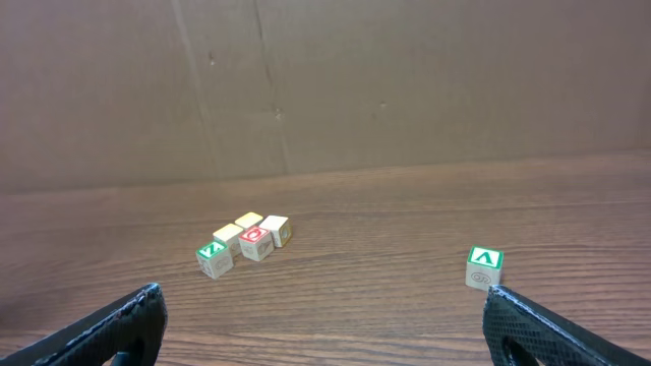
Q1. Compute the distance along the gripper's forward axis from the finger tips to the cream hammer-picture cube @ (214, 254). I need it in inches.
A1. 9.8 in.

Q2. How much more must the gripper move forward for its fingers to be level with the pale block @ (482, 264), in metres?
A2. 0.180 m.

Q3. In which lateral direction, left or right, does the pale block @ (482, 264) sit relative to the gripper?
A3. Right.

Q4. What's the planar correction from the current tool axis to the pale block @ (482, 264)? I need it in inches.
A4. Right by 5.9 in / down by 5.1 in.

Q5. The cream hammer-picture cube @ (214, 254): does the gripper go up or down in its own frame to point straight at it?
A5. Down.

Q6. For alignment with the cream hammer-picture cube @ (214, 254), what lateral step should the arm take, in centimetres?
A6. Left by 13.1 cm.

